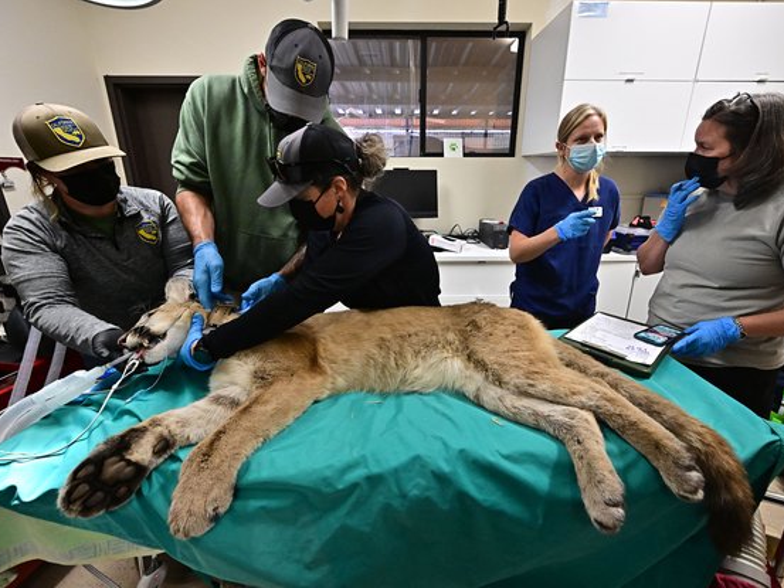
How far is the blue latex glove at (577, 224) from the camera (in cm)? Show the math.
Edges: (552, 228), (595, 214)
Physical size ≈ 22.8 cm
Size in pixels = sqrt((595 - 552)^2 + (228 - 214)^2) = 45 px
Focal length ≈ 350 px
Depth = focal length * physical size / size in pixels = 350 * 22.8 / 45 = 177.3 cm
